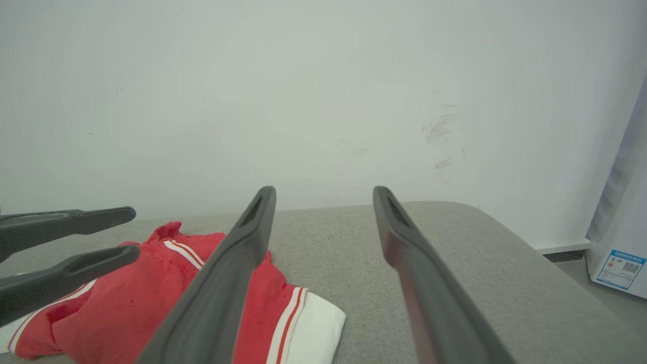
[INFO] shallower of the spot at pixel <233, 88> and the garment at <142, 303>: The garment at <142, 303>
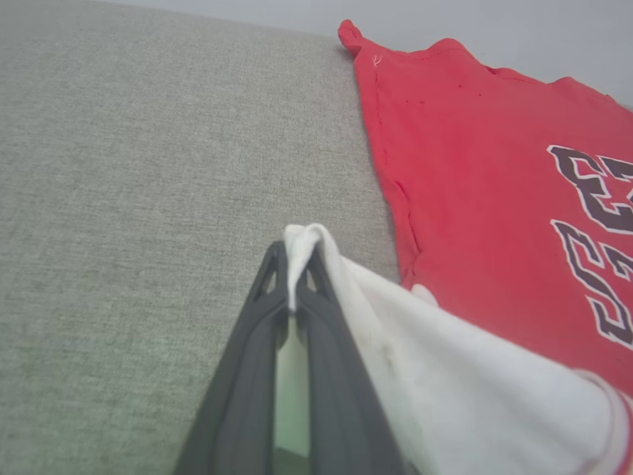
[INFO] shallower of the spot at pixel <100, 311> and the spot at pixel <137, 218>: The spot at pixel <100, 311>
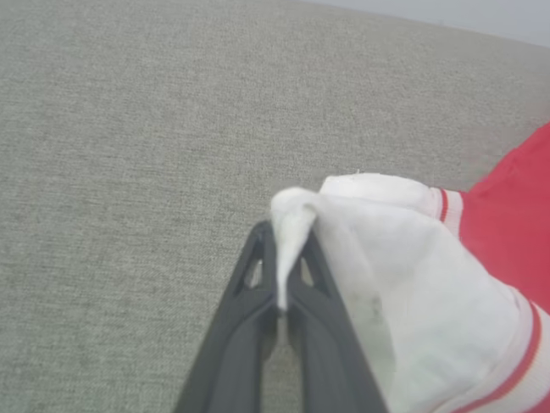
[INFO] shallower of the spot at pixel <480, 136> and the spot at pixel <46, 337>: The spot at pixel <46, 337>
